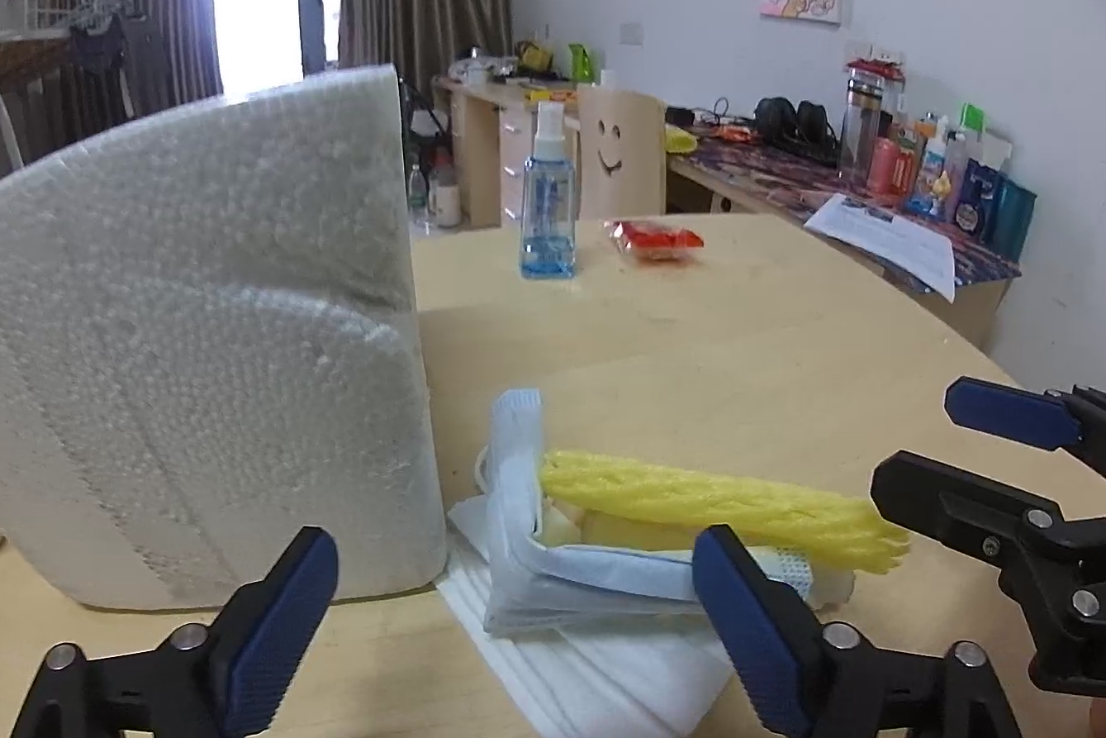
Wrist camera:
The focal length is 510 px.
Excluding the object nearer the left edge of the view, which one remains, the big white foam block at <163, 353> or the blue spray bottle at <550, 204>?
the blue spray bottle
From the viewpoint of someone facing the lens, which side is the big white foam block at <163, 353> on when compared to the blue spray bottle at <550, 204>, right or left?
right
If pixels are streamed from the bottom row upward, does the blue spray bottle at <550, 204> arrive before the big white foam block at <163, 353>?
no
